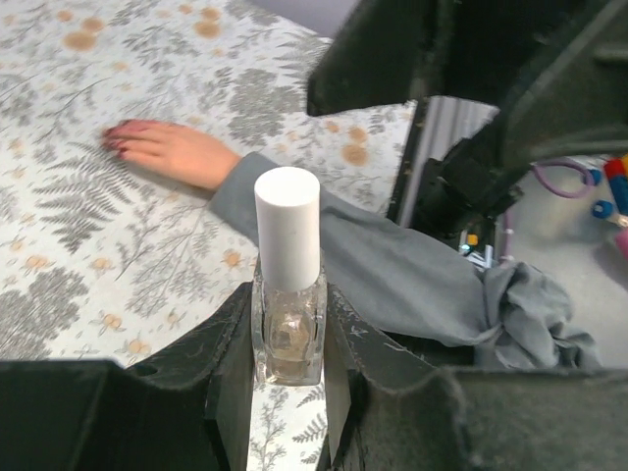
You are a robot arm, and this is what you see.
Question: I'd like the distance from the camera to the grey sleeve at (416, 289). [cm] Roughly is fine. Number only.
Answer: 44

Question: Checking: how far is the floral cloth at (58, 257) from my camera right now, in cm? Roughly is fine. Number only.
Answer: 41

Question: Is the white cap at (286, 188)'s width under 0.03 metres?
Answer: Yes.

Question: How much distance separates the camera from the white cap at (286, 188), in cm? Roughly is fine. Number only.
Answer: 10

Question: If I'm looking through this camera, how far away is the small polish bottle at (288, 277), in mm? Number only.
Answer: 109

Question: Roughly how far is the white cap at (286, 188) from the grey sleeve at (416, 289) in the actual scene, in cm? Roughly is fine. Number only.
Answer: 37

